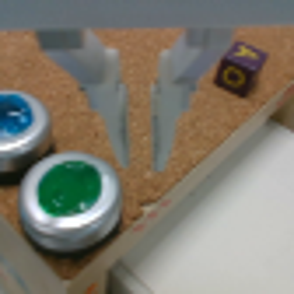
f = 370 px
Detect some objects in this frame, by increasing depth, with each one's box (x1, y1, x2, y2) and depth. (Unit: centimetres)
- green silver round button: [21, 150, 122, 252]; 23.5 cm
- blue silver round button: [0, 91, 52, 172]; 26.2 cm
- purple letter cube: [214, 42, 266, 98]; 34.3 cm

